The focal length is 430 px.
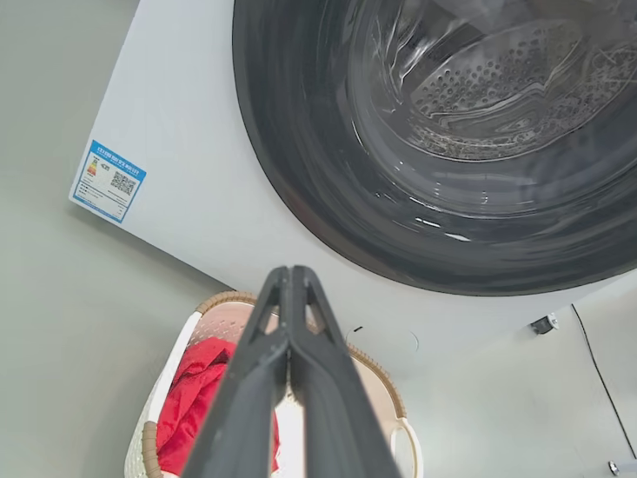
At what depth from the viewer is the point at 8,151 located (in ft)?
1.812

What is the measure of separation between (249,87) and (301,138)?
0.069 m

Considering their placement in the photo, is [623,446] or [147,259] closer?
[147,259]

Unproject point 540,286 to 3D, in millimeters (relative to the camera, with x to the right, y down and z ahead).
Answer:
(255, 55, 504)

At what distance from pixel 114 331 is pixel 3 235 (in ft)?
0.583

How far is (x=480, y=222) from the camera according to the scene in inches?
19.05

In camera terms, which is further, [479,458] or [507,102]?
[479,458]

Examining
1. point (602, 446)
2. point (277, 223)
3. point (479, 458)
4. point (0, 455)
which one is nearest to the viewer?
point (0, 455)

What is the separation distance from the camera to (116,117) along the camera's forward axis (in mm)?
452

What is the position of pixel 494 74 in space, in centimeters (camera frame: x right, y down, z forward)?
(17.0, -16.0, 43.4)

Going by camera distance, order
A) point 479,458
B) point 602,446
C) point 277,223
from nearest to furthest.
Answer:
point 277,223
point 479,458
point 602,446

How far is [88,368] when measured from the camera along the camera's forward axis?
1.510ft

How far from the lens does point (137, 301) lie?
21.76 inches

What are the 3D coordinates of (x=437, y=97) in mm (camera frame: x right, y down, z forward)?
(121, -143, 450)

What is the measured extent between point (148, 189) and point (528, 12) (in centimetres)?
43.2

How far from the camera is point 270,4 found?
352mm

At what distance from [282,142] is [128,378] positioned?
32.9 centimetres

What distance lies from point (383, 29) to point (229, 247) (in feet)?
1.012

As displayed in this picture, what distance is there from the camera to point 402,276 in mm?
514

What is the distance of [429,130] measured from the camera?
0.467 meters

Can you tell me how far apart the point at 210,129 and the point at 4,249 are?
0.291 metres

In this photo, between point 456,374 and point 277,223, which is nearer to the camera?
point 277,223

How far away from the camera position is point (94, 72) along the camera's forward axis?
0.745 meters
